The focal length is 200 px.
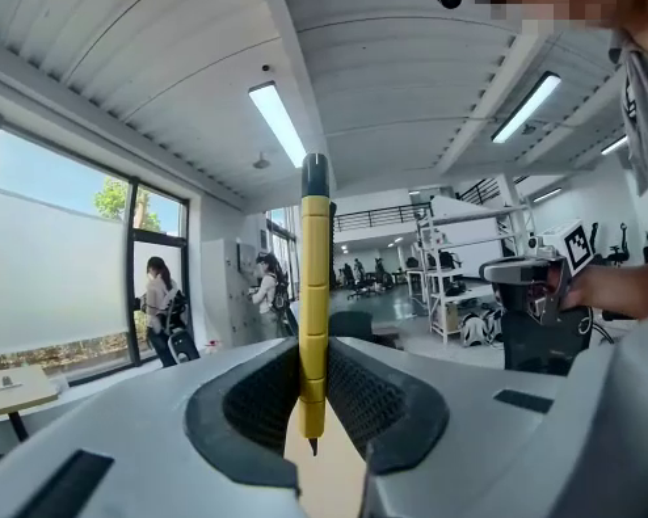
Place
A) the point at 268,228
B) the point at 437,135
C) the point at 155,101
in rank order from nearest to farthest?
1. the point at 155,101
2. the point at 437,135
3. the point at 268,228

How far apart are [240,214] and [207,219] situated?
102.2cm

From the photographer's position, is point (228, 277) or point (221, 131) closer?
point (221, 131)

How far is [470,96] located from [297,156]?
207.4 cm

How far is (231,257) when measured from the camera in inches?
104.68

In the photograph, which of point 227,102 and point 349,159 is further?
point 349,159

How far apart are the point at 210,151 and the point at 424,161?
332.9 cm

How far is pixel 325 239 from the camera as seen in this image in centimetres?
9.6

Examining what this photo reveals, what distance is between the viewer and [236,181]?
2998 millimetres

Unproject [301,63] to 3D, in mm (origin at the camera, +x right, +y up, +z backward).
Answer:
(-136, 1345, -1008)

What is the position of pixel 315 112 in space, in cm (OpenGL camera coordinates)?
(-6.0, 131.9, -152.5)

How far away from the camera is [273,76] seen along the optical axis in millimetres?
1247

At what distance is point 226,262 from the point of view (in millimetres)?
2530

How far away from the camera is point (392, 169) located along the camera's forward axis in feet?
10.667

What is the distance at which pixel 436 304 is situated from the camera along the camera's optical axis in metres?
3.007

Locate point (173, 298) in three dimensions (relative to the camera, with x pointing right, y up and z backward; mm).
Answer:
(-1487, -423, -1688)

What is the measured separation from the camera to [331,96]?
1566 millimetres

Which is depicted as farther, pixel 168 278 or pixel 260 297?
pixel 260 297

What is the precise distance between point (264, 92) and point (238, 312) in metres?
2.601

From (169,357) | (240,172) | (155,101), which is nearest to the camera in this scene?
(155,101)

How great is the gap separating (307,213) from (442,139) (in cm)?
331.6

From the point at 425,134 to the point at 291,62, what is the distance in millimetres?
2063

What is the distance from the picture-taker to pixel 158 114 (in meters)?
1.283
